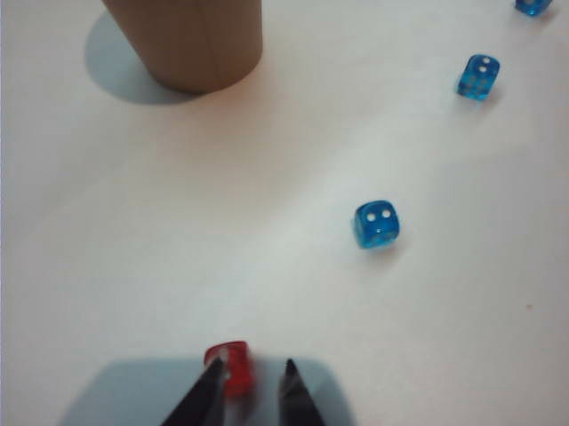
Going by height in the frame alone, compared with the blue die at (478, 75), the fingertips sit lower.
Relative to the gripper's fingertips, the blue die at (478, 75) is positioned 3.0 inches to the right, 2.0 inches up and 3.6 inches forward.
